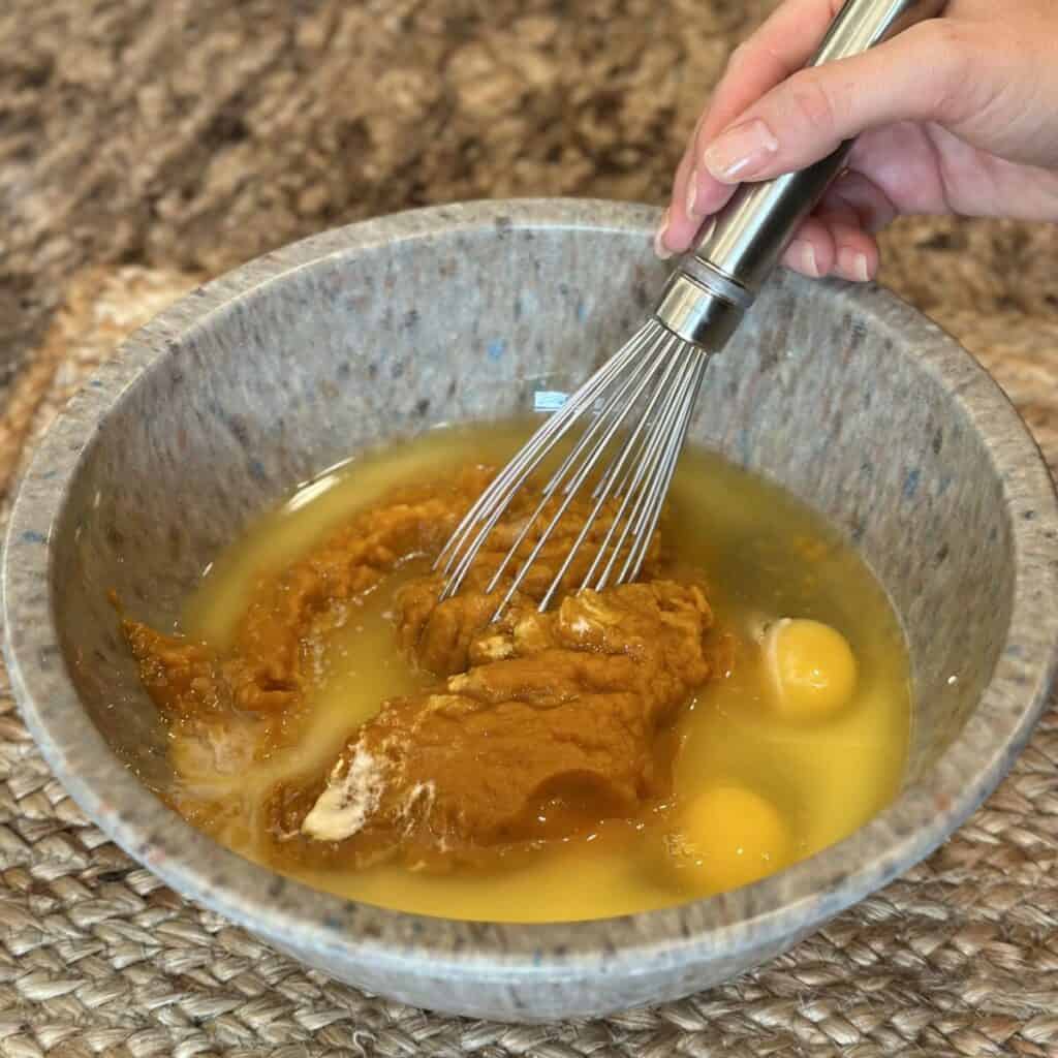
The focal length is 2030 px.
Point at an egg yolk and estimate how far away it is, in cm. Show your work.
Pixel: (729, 839)
Endpoints: (668, 857), (785, 823)
Apparent size = √((785 - 668)² + (857 - 823)²) = 122 px
True size ≈ 3.3 cm
Distance from the camera = focal length · true size / apparent size = 2030 · 3.3 / 122 = 54.9 cm
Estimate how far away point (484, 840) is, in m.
0.54
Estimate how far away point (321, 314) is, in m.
0.65
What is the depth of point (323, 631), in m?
0.61
